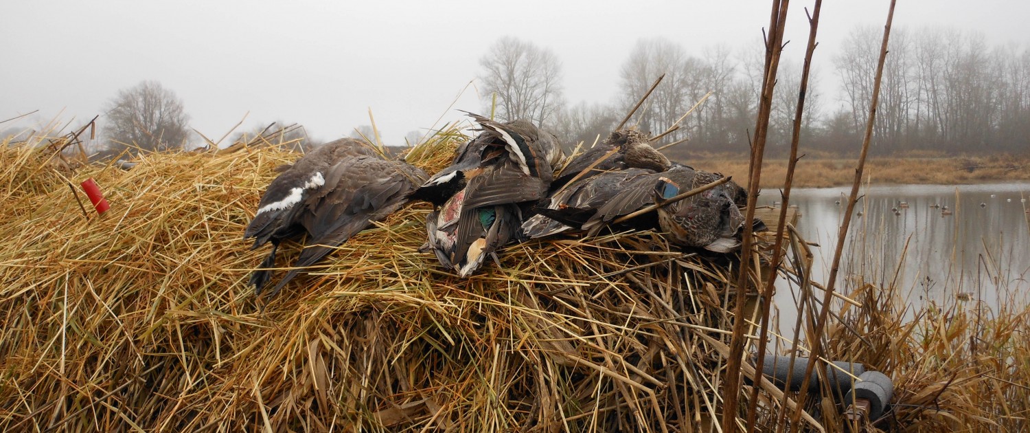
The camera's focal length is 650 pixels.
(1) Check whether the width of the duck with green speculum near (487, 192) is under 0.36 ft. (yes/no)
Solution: No.
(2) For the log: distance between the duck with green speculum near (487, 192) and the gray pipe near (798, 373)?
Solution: Roughly 2.5 ft.
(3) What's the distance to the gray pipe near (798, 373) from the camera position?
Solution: Roughly 4.3 ft.
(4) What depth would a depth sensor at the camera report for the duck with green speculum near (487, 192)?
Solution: Roughly 4.9 ft.
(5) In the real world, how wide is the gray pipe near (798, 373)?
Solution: Roughly 0.2 ft.
